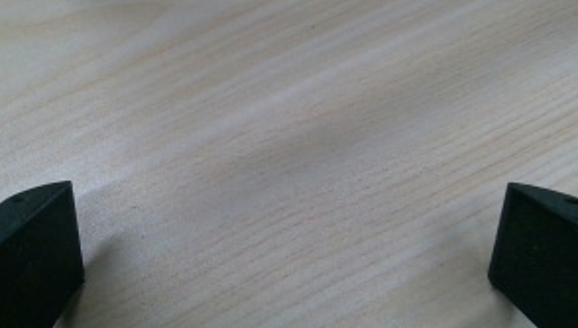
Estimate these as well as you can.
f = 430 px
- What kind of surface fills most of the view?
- A pale, wood-grained surface
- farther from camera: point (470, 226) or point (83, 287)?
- point (470, 226)
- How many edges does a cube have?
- 12 edges
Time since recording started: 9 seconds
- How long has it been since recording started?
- 9 seconds
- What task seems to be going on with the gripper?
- None clear; its open jaws hold nothing
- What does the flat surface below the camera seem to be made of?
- Wood or wood-look laminate
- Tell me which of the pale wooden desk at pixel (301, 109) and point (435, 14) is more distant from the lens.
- point (435, 14)
